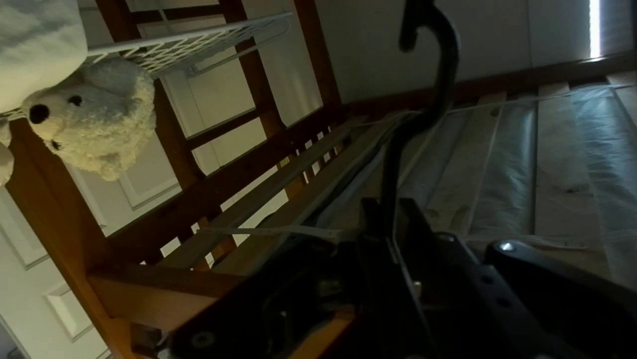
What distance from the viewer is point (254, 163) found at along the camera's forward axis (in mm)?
1051

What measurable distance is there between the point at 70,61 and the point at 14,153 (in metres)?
0.402

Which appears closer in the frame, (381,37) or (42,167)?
(42,167)

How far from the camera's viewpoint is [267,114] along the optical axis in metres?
1.154

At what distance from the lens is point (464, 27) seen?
114.2cm

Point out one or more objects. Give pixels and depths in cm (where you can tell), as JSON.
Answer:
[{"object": "plush toy", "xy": [99, 115], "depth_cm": 28.5}, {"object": "hook", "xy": [447, 59]}]

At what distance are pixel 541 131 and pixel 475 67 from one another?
1.575 feet

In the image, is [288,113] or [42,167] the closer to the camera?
[42,167]

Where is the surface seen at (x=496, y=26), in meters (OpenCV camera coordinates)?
(0.529, -0.467, 1.105)

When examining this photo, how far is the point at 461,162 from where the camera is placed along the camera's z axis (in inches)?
28.64

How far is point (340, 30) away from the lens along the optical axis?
1318mm

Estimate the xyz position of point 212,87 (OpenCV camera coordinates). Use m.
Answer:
(-0.467, -0.402, 1.568)

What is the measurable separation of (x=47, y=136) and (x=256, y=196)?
62.5 centimetres

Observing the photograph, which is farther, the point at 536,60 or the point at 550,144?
the point at 536,60

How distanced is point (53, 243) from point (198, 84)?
1.129m

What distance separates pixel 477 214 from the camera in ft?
1.816

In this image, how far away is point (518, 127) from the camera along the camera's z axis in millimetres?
822

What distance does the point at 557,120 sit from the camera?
2.651 ft
